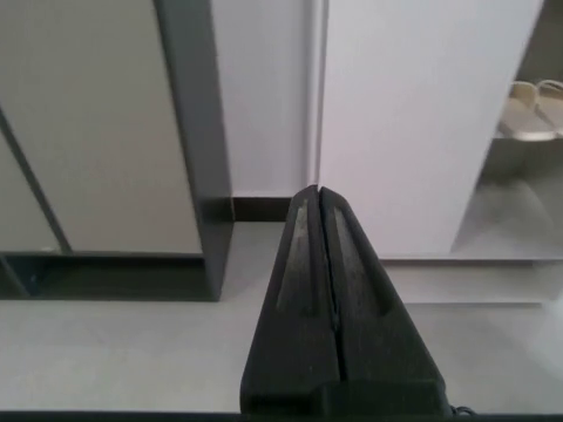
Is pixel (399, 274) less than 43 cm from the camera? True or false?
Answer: False.
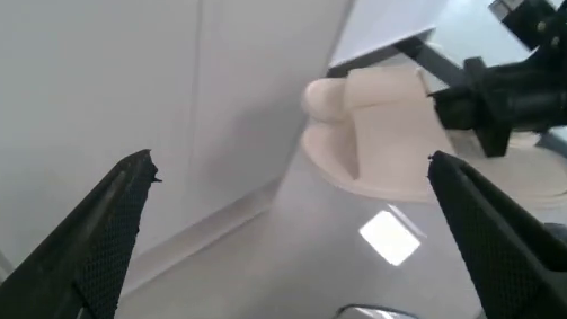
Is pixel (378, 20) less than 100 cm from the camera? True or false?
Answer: False.
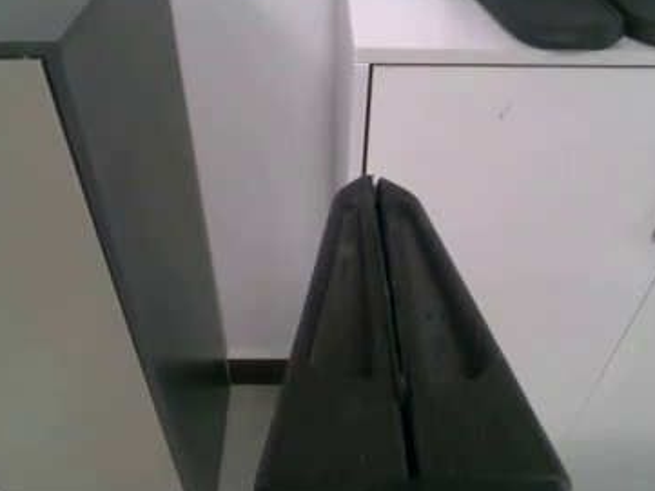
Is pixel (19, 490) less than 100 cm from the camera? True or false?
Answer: True.
